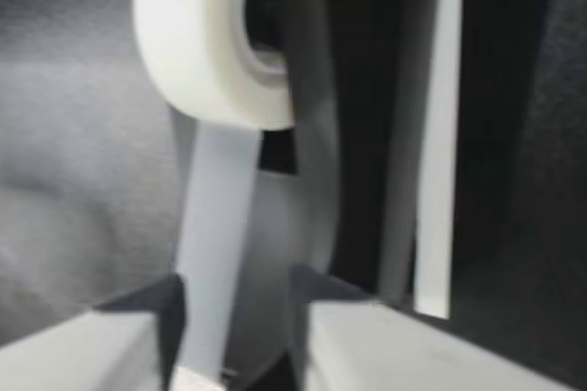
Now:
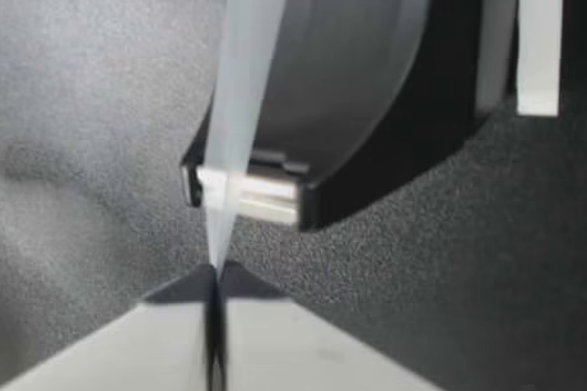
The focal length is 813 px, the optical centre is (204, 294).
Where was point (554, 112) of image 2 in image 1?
[443, 315]
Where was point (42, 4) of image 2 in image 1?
[35, 146]
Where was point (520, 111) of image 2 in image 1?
[416, 310]
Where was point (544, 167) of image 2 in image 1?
hidden
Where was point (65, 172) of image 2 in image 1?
[47, 285]
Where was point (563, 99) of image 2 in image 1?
[449, 307]
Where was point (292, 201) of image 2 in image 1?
out of view
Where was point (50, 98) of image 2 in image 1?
[37, 222]
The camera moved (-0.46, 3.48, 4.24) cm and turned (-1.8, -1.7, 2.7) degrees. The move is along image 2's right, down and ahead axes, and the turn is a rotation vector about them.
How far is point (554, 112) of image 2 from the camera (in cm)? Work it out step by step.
Same point in image 1: (443, 315)
Lens distortion: small
Corrected for the turn = (443, 315) rotated by (1.8, 1.7, -2.7) degrees = (470, 278)
Disparity in y = 278 - 112 = 166 px
Pixels from centre = 278 - 294 = -16 px
Depth = (focal length × move down - pixels from centre × move ahead) / disparity = (813 × 3.48 - (-16) × 4.24) / 166 = (2829.24 - (-67.84)) / 166 = 2897.08 / 166 = 17.5 cm
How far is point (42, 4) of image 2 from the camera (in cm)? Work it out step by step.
Same point in image 1: (35, 146)
Lens distortion: small
Corrected for the turn = (35, 146) rotated by (1.8, 1.7, -2.7) degrees = (52, 128)
Disparity in y = 128 - 4 = 124 px
Pixels from centre = 128 - 294 = -166 px
Depth = (focal length × move down - pixels from centre × move ahead) / disparity = (813 × 3.48 - (-166) × 4.24) / 124 = (2829.24 - (-703.84)) / 124 = 3533.08 / 124 = 28.5 cm
